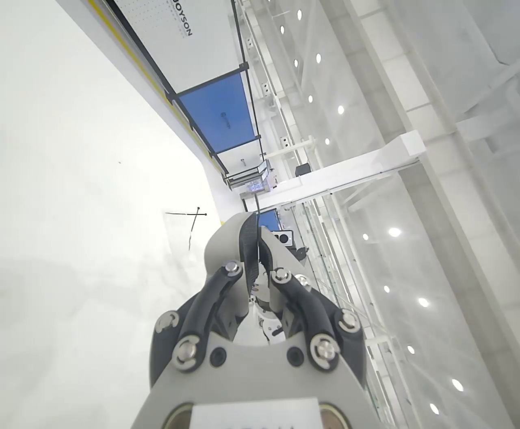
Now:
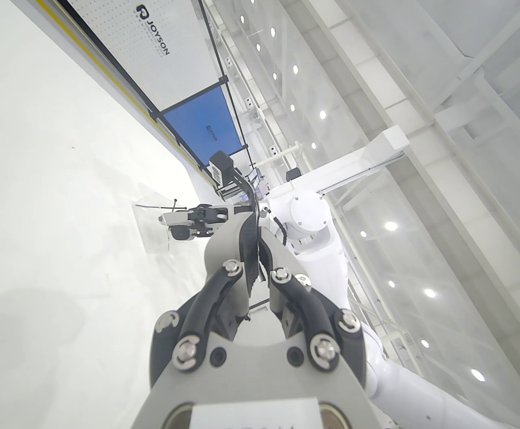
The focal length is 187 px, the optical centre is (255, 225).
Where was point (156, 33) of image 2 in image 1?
[180, 12]
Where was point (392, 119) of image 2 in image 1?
[412, 123]
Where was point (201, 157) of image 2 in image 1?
[212, 144]
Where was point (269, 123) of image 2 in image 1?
[284, 113]
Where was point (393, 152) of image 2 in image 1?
[408, 157]
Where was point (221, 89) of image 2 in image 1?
[240, 76]
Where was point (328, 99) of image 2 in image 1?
[348, 94]
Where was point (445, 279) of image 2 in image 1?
[441, 290]
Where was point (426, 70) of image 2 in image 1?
[453, 77]
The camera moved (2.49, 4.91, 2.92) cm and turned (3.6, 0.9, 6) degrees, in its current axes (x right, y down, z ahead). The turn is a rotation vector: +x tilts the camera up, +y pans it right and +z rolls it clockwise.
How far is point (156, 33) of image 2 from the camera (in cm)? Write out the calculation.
Same point in image 1: (180, 12)
Lens distortion: too large to triangulate
Estimated depth ≈ 148.7 cm
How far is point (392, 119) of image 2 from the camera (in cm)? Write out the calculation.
Same point in image 1: (412, 123)
Lens distortion: small
Corrected for the turn = (412, 123) rotated by (-3.6, -0.9, -6) degrees = (392, 124)
Parallax in y = 124 − 119 = 5 px, too small to triangulate
Estimated depth ≈ 237.2 cm
